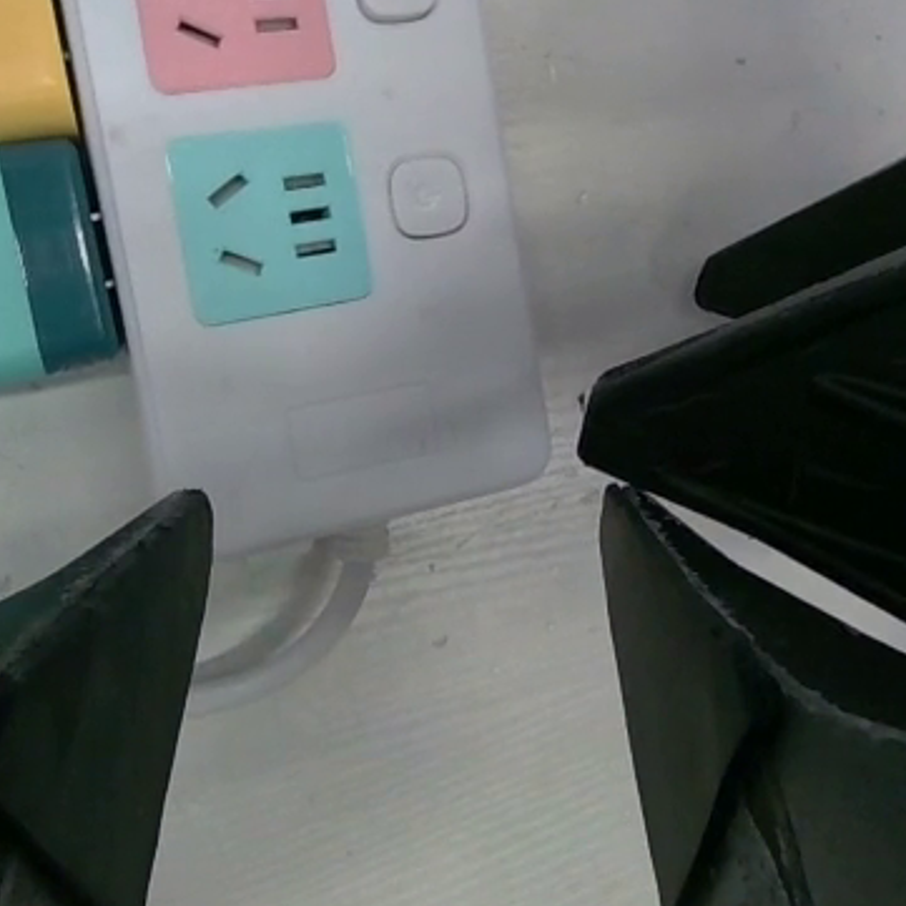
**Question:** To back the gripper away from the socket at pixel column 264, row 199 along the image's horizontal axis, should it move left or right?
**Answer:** right

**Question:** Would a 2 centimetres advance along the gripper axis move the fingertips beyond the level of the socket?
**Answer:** no

